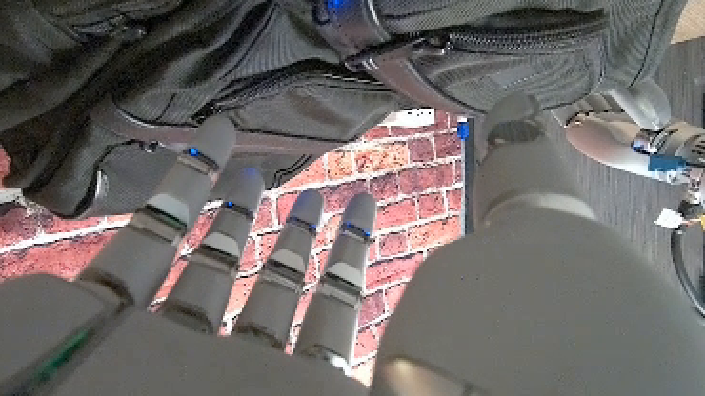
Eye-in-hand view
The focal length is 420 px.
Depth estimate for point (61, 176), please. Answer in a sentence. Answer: In this image, the depth of point (61, 176) is roughly 24.1 cm.
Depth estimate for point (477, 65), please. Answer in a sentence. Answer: In this image, the depth of point (477, 65) is roughly 21.7 cm.
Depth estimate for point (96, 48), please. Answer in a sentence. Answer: In this image, the depth of point (96, 48) is roughly 20.1 cm.
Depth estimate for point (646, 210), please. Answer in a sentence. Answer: In this image, the depth of point (646, 210) is roughly 191.5 cm.
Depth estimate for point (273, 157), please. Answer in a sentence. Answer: In this image, the depth of point (273, 157) is roughly 42.6 cm.
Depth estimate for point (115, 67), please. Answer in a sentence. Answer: In this image, the depth of point (115, 67) is roughly 20.4 cm.
